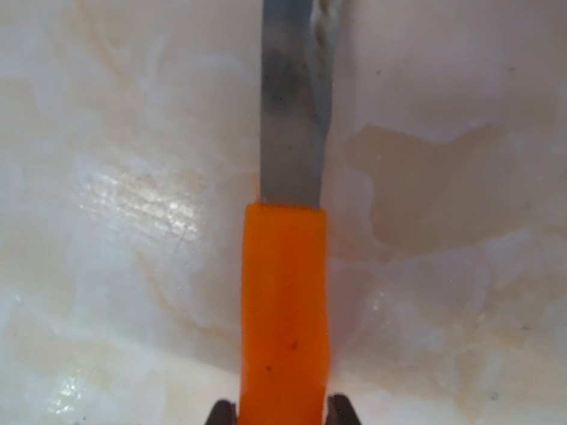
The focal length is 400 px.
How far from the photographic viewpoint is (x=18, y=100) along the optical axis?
86mm

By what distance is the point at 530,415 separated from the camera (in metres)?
0.108

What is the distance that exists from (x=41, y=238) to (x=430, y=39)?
0.315 ft

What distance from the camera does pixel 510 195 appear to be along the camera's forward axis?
0.087 meters

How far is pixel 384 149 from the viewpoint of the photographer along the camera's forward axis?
0.280 ft

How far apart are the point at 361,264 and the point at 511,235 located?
3.4 centimetres

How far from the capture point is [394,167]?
0.284 ft

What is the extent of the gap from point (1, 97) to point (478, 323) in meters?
0.119

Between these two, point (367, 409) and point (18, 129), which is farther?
point (367, 409)

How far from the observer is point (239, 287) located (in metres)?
0.099

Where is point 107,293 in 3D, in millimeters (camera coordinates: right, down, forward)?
(-44, 19, 102)

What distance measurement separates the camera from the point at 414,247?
9.3 cm

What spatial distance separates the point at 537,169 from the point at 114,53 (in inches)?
3.59

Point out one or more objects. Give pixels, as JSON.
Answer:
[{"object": "orange-handled sickle", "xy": [284, 306]}]

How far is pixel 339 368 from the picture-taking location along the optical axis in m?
0.106

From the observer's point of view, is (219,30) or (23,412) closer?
(219,30)

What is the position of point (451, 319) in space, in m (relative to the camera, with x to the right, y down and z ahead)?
(0.041, 0.024, 0.099)
